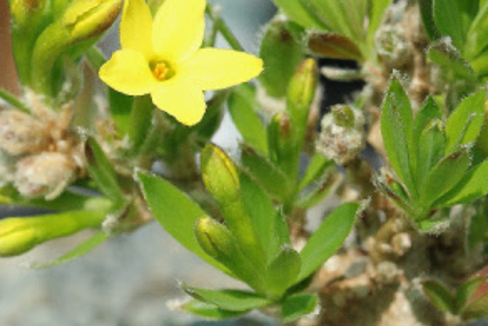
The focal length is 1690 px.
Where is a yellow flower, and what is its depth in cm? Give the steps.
Position in the image: (172, 56)
Opposite edges: (121, 30), (236, 84)
Size in pixels = sqrt((236 - 121)**2 + (84 - 30)**2) = 127 px
Real size ~ 1.0 cm
Depth = focal length * real size / size in pixels = 1690 * 1.0 / 127 = 13.3 cm
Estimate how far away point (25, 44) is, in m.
0.142
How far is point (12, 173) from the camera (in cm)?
14.4
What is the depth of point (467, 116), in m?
0.136
